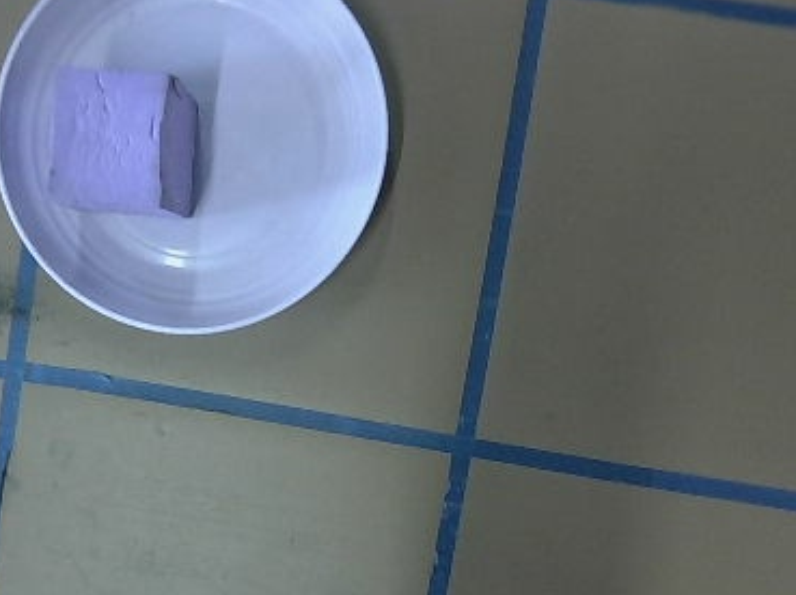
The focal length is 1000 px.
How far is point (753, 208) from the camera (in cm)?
50.2
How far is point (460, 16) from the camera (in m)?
0.51
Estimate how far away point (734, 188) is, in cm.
50.3
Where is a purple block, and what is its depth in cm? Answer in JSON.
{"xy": [121, 121], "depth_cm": 46.0}
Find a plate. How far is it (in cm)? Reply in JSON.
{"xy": [208, 7], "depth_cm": 51.5}
